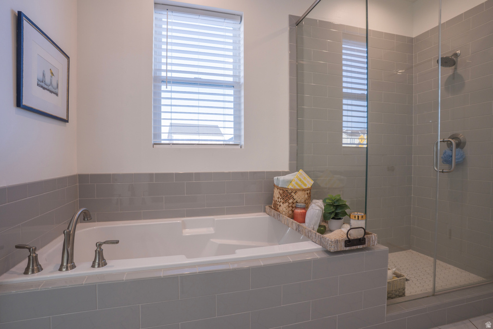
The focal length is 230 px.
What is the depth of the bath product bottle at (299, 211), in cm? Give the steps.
Edge pixels: (301, 202), (298, 222)
Actual size: about 13.9 cm
Size in the image = sqrt((301 - 298)^2 + (222 - 202)^2) = 20 px
Depth = focal length * actual size / size in the image = 230 * 13.9 / 20 = 159.8 cm
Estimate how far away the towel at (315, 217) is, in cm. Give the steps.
Edge pixels: (317, 199), (311, 229)
Actual size: about 19.5 cm
Size in the image = sqrt((317 - 311)^2 + (229 - 199)^2) = 31 px
Depth = focal length * actual size / size in the image = 230 * 19.5 / 31 = 144.7 cm
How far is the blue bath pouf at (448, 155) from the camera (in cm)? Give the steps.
Edge pixels: (441, 157), (465, 156)
Actual size: about 20.0 cm
Size in the image = sqrt((465 - 441)^2 + (157 - 156)^2) = 24 px
Depth = focal length * actual size / size in the image = 230 * 20.0 / 24 = 191.7 cm
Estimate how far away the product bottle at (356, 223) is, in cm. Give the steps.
Edge pixels: (358, 212), (356, 238)
Actual size: about 14.7 cm
Size in the image = sqrt((358 - 356)^2 + (238 - 212)^2) = 26 px
Depth = focal length * actual size / size in the image = 230 * 14.7 / 26 = 130.0 cm
